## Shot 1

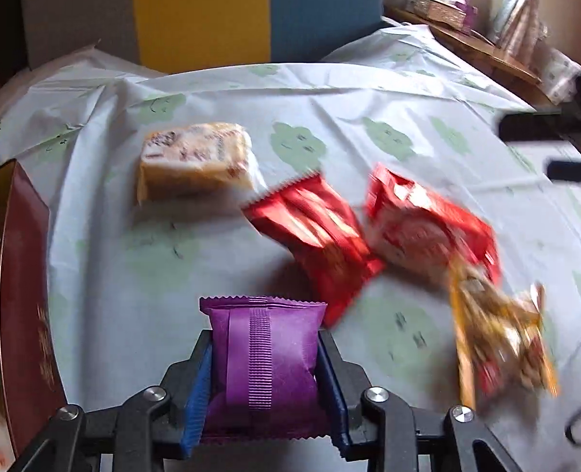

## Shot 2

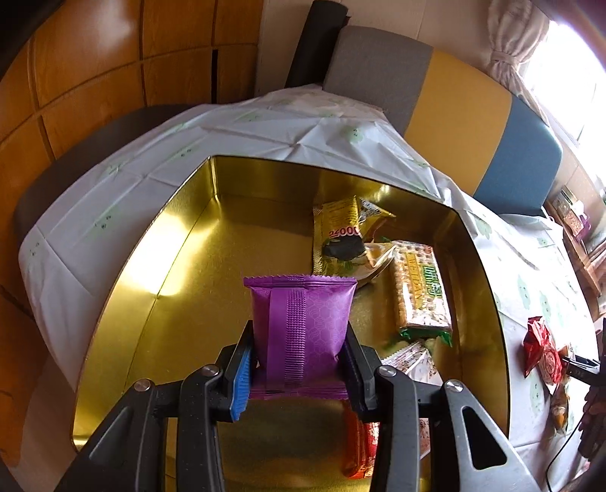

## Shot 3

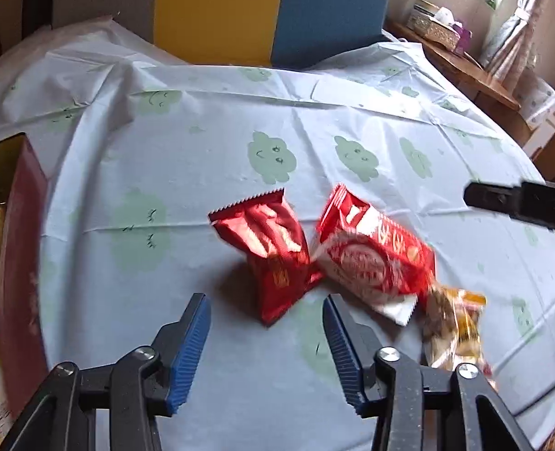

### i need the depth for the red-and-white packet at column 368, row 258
About 18.2 centimetres.

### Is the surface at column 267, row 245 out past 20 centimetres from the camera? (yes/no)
No.

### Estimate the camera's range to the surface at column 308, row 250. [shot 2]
About 20.8 centimetres.

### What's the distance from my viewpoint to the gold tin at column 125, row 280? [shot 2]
About 12.1 centimetres.

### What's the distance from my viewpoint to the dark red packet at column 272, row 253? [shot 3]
About 15.9 centimetres.

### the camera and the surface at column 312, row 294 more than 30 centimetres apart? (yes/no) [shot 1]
No.

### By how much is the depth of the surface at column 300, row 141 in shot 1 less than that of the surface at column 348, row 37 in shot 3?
50.6 centimetres.

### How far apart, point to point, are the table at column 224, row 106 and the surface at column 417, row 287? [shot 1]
About 22.1 centimetres.

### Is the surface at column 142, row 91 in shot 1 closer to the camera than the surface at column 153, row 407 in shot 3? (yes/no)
No.

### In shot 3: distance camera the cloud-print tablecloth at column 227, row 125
About 25.5 centimetres.

